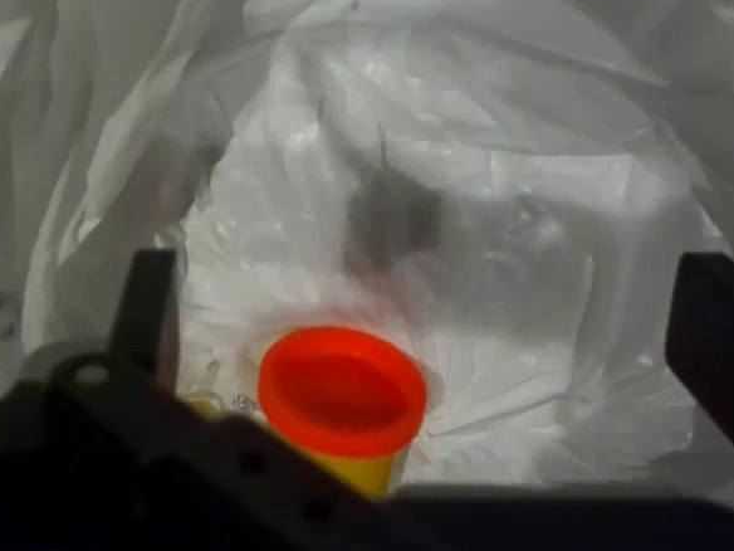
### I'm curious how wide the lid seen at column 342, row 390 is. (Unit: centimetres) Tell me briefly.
The lid seen at column 342, row 390: about 5 cm.

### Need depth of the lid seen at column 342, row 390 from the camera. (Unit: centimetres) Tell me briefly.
Depth: 28 cm.

